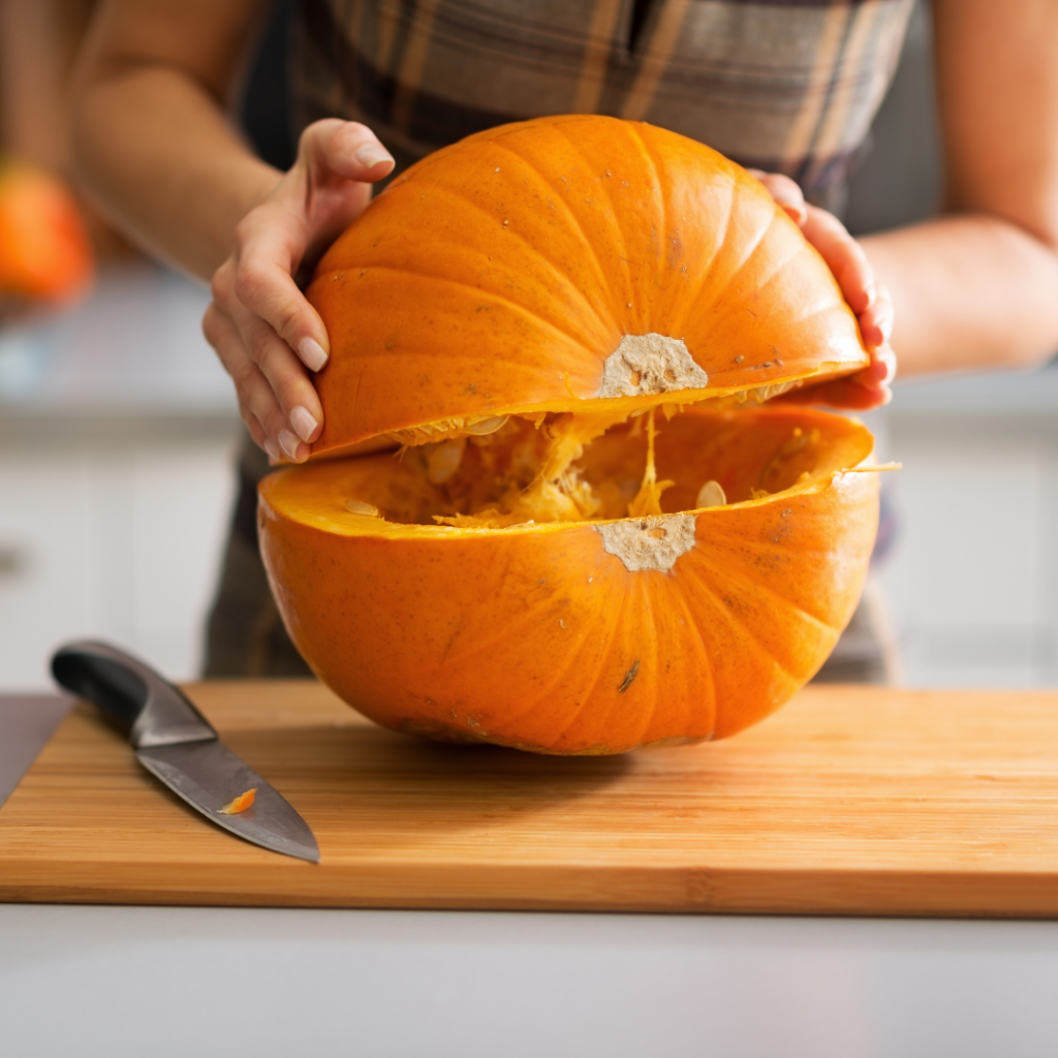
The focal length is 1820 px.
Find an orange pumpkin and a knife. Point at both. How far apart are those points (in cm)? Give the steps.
Orange pumpkin: at (572, 449), depth ≈ 77.4 cm
Knife: at (181, 745), depth ≈ 79.9 cm
Offset across the image ≈ 21.4 cm
Depth offset = 79.9 - 77.4 = 2.5 cm
Straight-line distance = √(offset across the image² + depth offset²) = √(21.4² + 2.5²) = 21.5 cm
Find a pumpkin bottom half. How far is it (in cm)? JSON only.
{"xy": [577, 583], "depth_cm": 69.9}
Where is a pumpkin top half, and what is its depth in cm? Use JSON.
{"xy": [570, 284], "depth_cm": 70.8}
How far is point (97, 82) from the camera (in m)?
1.019
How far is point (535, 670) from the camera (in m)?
0.712
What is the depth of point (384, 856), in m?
0.696
